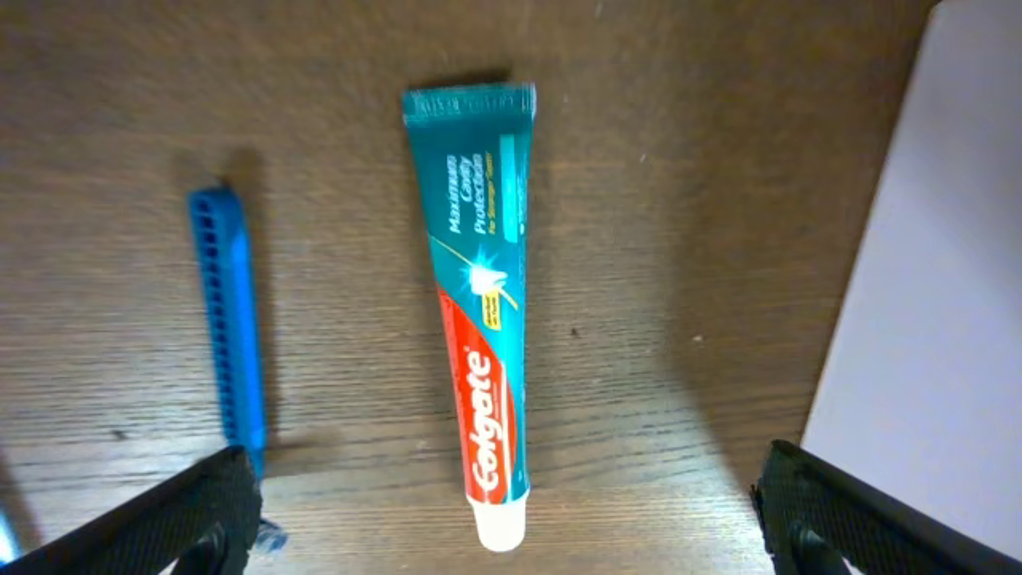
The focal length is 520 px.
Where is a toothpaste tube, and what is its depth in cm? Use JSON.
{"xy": [470, 122], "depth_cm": 13.3}
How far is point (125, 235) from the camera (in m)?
0.147
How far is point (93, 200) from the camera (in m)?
0.143
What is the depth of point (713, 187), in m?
0.151
